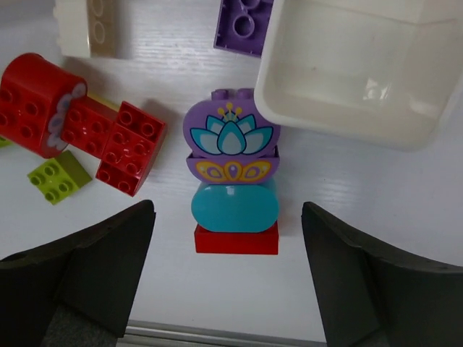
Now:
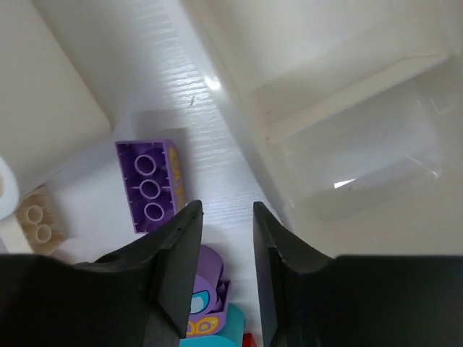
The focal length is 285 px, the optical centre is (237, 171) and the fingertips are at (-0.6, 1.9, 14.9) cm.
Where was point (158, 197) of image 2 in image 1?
[255, 9]
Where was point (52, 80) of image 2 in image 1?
out of view
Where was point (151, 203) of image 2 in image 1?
[244, 14]
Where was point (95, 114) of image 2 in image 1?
out of view
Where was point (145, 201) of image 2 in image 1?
[237, 9]
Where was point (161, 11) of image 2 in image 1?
out of view
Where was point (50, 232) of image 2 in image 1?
[104, 34]
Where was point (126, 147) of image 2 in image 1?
out of view
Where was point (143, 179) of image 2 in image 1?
out of view
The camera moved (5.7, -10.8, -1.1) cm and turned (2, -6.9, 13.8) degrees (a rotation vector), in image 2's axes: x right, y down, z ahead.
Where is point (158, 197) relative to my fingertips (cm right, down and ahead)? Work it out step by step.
In image 1: (255, 9)
Lens distortion: small
Corrected for the turn = (255, 9) rotated by (-2, 6.9, -13.8) degrees = (251, 17)
Parallax in y = 17 - 197 = -180 px
Pixels from centre = 17 - 171 = -154 px
Depth = (focal length * move down - pixels from centre * move ahead) / parallax = (285 * (-10.8) - (-154) * (-1.1)) / (-180) = (-3078 - 169.4) / (-180) = -3247.4 / (-180) = 18.0 cm
Right of the camera = (x - centre x) * depth / focal length = (158 - 237) * 18.0 / 285 = -5.0 cm
Down from the camera = (y - centre y) * depth / focal length = (197 - 171) * 18.0 / 285 = 1.6 cm
From the fingertips = (right, down, depth) - fingertips = (-5.0, 1.6, 18.0) - (-0.6, 1.9, 14.9) = (-4.4, -0.3, 3.1) cm
Between the fingers? no
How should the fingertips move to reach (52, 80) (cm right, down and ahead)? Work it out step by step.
In image 1: out of view, so can't triangulate
Depth ~ 14.6 cm
Right of the camera = (x - centre x) * depth / focal length = (52 - 237) * 14.6 / 285 = -9.5 cm
Down from the camera = (y - centre y) * depth / focal length = (80 - 171) * 14.6 / 285 = -4.7 cm
From the fingertips = (right, down, depth) - fingertips = (-9.5, -4.7, 14.6) - (-0.6, 1.9, 14.9) = (-8.9, -6.6, -0.3) cm
Between the fingers? no
